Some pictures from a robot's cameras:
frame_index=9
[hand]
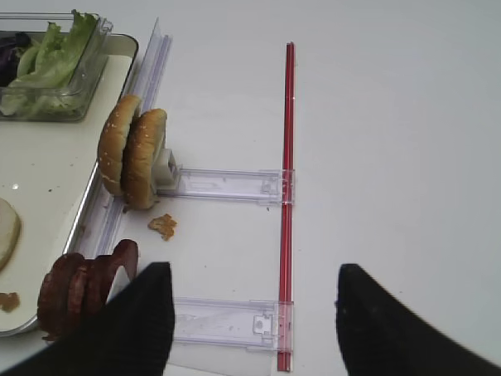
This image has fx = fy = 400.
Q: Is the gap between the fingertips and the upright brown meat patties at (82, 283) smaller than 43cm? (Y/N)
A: Y.
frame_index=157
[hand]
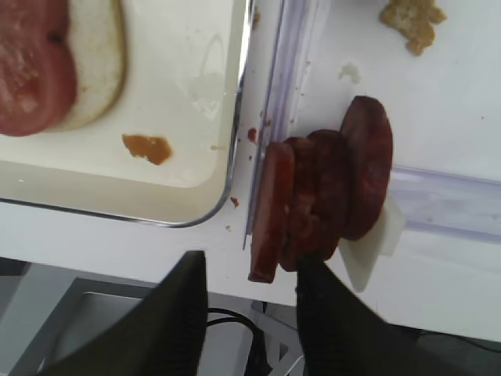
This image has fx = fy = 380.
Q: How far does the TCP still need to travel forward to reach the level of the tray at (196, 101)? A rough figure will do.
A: 9cm.
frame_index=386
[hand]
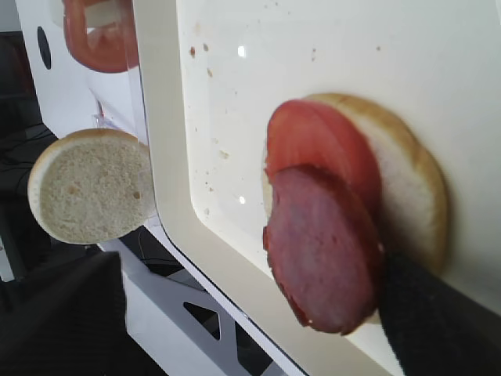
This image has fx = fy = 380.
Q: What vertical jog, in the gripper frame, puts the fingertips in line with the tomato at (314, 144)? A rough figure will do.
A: 3cm up.
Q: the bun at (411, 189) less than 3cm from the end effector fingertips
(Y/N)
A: N.
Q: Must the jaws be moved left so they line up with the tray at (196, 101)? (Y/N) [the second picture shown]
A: Y.
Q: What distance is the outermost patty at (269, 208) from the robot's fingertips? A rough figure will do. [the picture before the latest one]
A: 3cm.
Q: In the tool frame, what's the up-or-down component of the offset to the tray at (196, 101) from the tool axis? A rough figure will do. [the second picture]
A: 4cm up.
